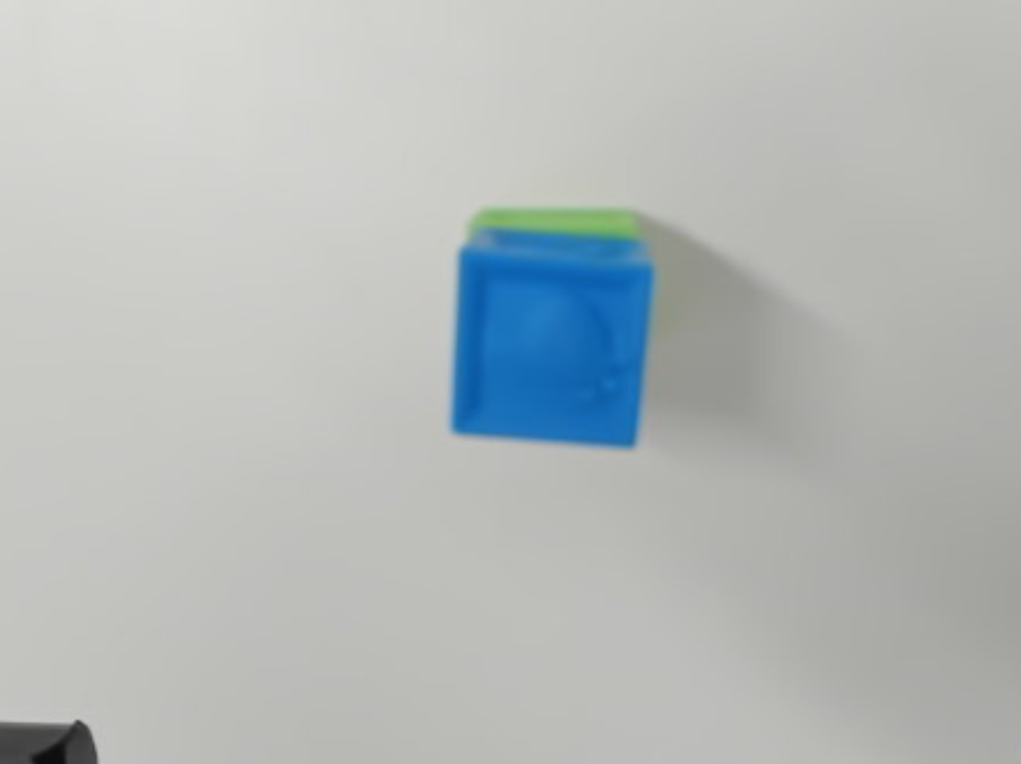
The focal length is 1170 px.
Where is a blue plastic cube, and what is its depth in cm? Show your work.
Pixel: (555, 305)
Edges: (457, 329), (646, 343)
Size in pixels = sqrt((646 - 457)^2 + (343 - 329)^2) = 190 px
Real size ≈ 5.3 cm
Distance = focal length * real size / size in pixels = 1170 * 5.3 / 190 = 32.6 cm
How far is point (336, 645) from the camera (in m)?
0.463
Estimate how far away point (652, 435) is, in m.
0.438
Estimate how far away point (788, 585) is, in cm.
45.5
